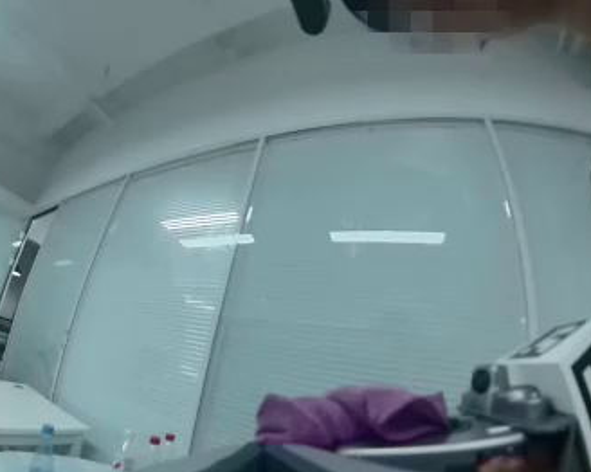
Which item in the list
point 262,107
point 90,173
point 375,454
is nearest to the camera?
point 375,454

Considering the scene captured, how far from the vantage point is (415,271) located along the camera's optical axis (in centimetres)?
94.0

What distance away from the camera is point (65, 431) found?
0.69 m

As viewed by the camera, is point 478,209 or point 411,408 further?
point 478,209

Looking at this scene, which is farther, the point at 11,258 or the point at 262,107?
the point at 11,258

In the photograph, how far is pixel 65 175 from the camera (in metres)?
2.46

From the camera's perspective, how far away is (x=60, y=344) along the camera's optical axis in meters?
1.25

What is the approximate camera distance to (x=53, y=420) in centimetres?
71.6

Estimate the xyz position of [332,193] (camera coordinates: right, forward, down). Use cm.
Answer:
(15.9, 121.6, -18.4)

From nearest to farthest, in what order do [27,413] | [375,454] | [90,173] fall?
[375,454], [27,413], [90,173]

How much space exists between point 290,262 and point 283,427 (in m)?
0.97

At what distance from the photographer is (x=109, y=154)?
7.250ft

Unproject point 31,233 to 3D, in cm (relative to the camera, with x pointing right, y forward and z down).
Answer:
(-306.0, 238.1, -23.5)

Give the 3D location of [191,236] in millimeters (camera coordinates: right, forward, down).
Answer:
(-521, 1332, -10)

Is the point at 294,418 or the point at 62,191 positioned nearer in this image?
the point at 294,418

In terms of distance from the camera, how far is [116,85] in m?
2.28

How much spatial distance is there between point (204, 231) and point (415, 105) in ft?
4.06

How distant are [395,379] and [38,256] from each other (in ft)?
9.78

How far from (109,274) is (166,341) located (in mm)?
710

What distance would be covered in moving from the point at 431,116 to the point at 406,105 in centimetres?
15.9

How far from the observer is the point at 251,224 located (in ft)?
4.11

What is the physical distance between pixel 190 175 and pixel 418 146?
124.0 centimetres

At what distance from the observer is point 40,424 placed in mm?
626
